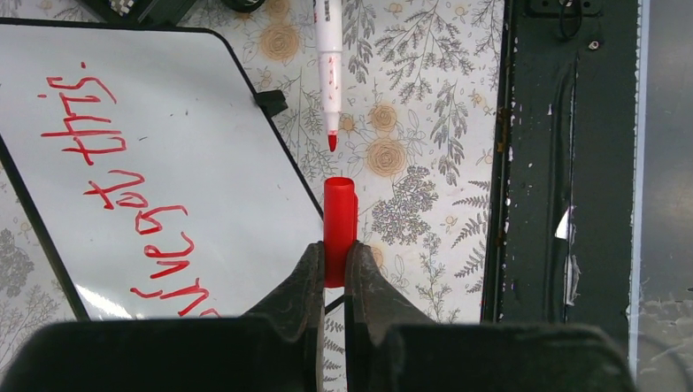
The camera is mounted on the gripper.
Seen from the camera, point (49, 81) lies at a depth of 27.1 cm.
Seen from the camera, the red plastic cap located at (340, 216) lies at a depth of 13.7 cm.
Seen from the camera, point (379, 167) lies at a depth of 39.8 cm.
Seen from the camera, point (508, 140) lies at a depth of 38.9 cm.
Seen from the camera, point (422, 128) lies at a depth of 39.8 cm.
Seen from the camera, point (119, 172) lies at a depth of 27.3 cm.
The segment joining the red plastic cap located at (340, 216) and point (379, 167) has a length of 26.6 cm.
